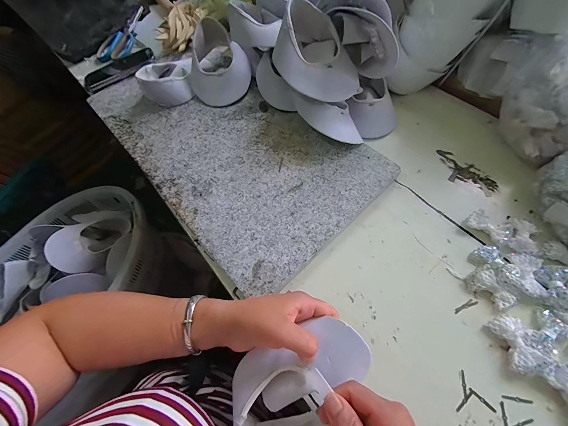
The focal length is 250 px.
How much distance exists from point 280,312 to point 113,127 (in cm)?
49.8

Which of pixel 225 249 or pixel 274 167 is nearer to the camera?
pixel 225 249

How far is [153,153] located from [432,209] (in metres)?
0.483

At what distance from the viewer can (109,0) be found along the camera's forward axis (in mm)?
719

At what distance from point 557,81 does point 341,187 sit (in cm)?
31.5

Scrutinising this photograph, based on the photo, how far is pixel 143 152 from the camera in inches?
17.95

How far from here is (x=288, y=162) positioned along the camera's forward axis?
410mm

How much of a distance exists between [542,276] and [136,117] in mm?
708

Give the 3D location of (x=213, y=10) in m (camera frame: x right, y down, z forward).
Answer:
(-0.181, -0.523, 0.639)

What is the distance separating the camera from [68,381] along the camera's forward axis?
0.829 feet

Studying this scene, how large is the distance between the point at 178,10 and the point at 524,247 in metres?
0.803

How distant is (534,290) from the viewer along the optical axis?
29.6 cm

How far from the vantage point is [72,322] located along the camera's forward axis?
0.256 m

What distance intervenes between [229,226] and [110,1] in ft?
2.744

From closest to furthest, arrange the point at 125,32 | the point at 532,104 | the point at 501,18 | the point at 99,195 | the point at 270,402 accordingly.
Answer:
the point at 270,402 → the point at 532,104 → the point at 501,18 → the point at 125,32 → the point at 99,195

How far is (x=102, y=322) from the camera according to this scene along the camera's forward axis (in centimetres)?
25.7

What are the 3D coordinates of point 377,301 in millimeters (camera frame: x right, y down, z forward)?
(125, 117, 324)

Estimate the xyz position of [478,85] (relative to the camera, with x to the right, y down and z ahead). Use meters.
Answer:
(0.334, -0.217, 0.419)

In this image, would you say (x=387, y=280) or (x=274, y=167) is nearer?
(x=387, y=280)

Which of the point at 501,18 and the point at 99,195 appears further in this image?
the point at 99,195

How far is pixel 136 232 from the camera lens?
56.5cm

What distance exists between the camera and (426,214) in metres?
0.371

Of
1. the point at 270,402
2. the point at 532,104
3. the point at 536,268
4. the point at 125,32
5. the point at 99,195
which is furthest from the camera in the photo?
the point at 99,195
